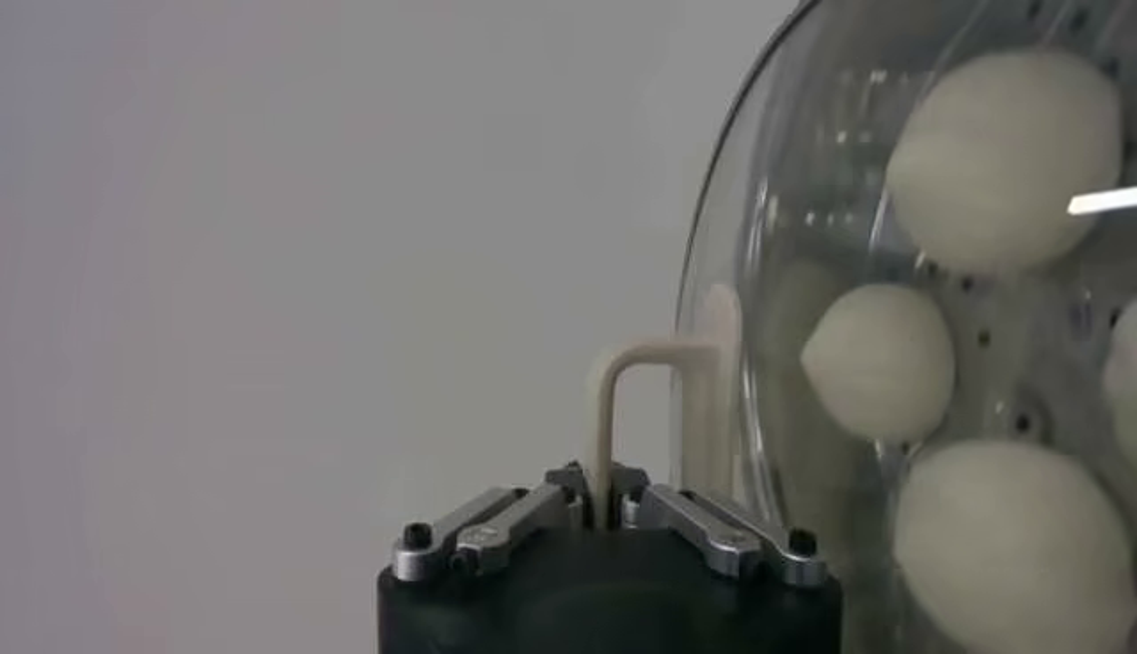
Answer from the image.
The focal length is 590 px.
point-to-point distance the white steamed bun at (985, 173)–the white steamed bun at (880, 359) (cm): 8.6
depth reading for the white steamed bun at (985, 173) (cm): 19.5
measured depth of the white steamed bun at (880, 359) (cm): 25.1
